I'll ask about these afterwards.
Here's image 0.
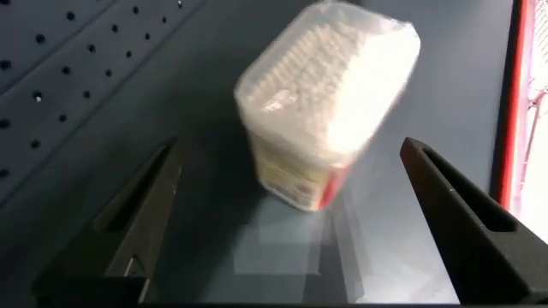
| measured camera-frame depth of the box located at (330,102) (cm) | 11.4 |
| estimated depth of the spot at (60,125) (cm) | 19.7 |
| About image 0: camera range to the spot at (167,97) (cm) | 22.4 |
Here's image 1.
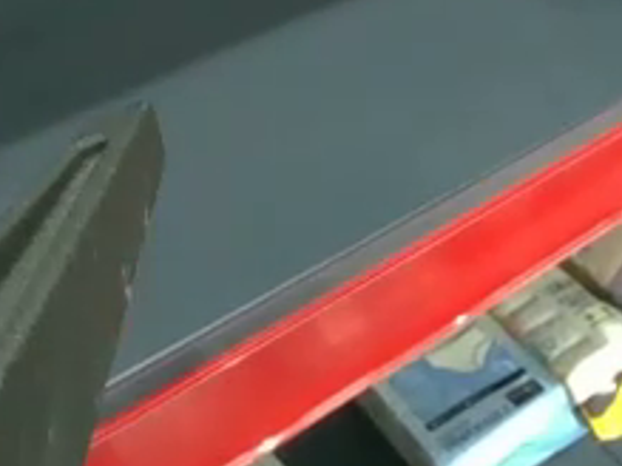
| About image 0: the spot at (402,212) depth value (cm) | 17.8 |
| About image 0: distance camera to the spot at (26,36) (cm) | 16.2 |
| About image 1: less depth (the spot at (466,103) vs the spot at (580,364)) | spot at (466,103) |
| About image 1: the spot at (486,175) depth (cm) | 34.3 |
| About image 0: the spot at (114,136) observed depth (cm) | 20.9 |
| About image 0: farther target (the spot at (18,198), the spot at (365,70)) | spot at (18,198) |
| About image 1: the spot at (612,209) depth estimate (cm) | 37.7 |
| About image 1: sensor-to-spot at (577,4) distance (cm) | 42.0 |
